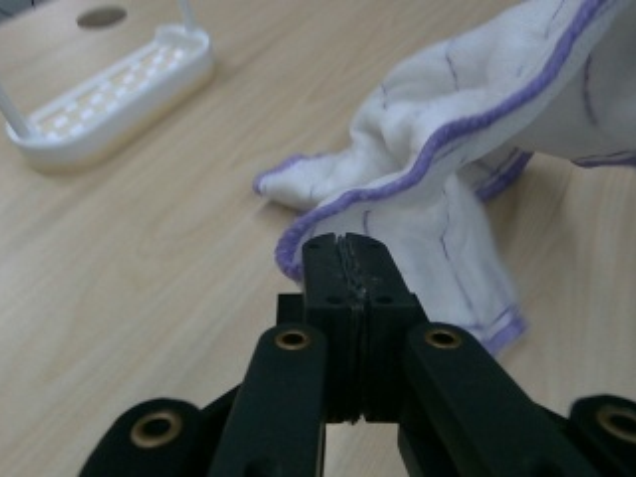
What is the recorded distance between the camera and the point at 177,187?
27.0 centimetres

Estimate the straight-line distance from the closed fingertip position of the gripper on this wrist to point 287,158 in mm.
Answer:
184

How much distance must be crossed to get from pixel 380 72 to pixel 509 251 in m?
0.189

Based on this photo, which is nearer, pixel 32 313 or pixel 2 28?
pixel 32 313

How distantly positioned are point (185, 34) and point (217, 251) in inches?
8.19

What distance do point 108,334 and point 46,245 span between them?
0.253 feet

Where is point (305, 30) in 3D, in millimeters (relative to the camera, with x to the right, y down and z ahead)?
(-12, -192, 397)

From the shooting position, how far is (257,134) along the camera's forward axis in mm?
303

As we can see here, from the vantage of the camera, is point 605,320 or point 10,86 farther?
point 10,86

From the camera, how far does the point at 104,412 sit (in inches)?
7.25

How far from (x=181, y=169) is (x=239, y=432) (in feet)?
0.826

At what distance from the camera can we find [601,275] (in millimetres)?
227

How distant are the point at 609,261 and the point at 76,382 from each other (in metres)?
0.274

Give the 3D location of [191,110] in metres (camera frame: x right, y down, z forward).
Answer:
(-0.095, -0.097, 0.322)

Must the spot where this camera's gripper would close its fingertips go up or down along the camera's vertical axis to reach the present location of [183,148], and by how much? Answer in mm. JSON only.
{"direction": "up", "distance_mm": 70}

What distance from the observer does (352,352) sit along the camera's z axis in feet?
0.263

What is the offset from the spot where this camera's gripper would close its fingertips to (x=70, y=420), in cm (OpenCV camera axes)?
(-11.3, 7.1, 6.8)

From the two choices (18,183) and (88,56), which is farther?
(88,56)

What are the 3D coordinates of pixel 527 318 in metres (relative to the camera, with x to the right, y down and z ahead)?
(0.102, 0.039, 0.211)

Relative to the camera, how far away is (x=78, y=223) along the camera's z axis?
25.3cm

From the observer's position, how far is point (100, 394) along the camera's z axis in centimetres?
18.9

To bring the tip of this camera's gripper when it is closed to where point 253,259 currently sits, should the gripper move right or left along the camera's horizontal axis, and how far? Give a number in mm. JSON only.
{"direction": "left", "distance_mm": 42}

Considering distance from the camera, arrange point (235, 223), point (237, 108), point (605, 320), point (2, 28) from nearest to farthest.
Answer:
point (605, 320) < point (235, 223) < point (237, 108) < point (2, 28)

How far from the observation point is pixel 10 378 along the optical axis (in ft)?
0.634

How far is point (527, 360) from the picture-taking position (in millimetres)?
198

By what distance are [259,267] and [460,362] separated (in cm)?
17.5

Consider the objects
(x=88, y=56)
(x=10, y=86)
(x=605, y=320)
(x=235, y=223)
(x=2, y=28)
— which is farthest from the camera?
(x=2, y=28)
